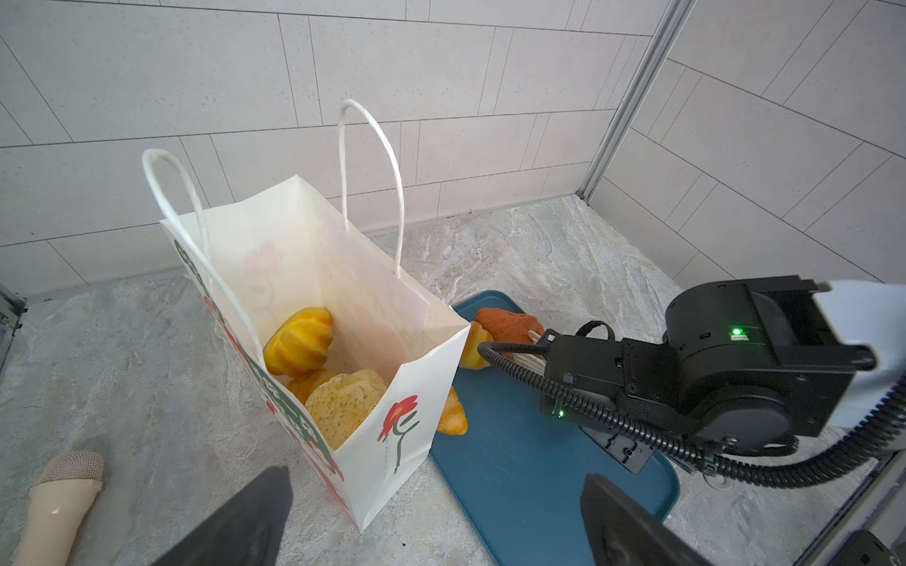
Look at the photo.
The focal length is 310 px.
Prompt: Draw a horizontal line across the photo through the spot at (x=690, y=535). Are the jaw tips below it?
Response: no

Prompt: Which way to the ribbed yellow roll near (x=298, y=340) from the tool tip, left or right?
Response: left

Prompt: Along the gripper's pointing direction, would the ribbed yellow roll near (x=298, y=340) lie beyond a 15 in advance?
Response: no

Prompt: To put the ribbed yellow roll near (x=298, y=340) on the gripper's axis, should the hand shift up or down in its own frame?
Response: down

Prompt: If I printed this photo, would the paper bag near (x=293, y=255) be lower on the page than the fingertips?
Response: no

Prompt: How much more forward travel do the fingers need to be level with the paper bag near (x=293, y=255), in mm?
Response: approximately 253 mm

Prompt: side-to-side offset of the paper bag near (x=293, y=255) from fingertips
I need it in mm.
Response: left by 145 mm

